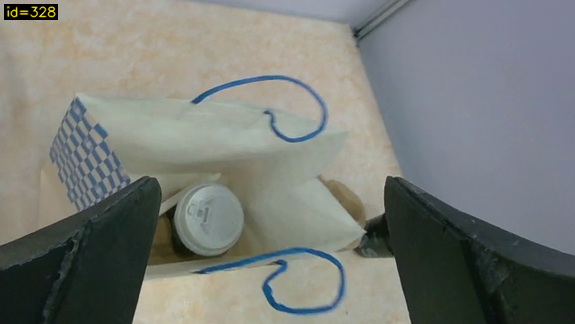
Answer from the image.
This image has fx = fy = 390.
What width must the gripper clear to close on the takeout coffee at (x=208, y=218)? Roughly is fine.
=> 89mm
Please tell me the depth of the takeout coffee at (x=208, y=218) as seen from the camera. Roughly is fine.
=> 488mm
